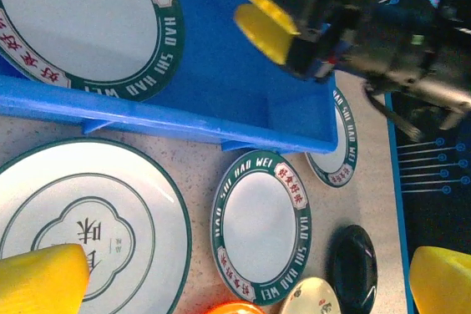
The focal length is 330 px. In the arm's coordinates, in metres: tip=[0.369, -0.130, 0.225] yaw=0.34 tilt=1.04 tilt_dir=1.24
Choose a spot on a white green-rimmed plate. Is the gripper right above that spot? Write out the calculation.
White green-rimmed plate: at (260, 225)
Going straight down, the gripper lands at: (38, 242)
Error right in the image ~ 0.241 m
Error up in the image ~ 0.018 m
Image right, in the arm's axes = (cos(yaw), sin(yaw)) = (cos(0.34), sin(0.34)) = (0.943, 0.333)
Image up, in the arm's axes = (-sin(yaw), cos(yaw)) = (-0.333, 0.943)
Move = error right * image right + error up * image up = 0.241 * (0.943, 0.333) + 0.018 * (-0.333, 0.943) = (0.221, 0.097) m
Target = tip + move = (0.369, -0.130) + (0.221, 0.097) = (0.590, -0.033) m
Distance to move = sqrt(0.221**2 + 0.097**2) = 0.241 m
Lined up (within 0.02 m)? 0.241 >= 0.02, so no
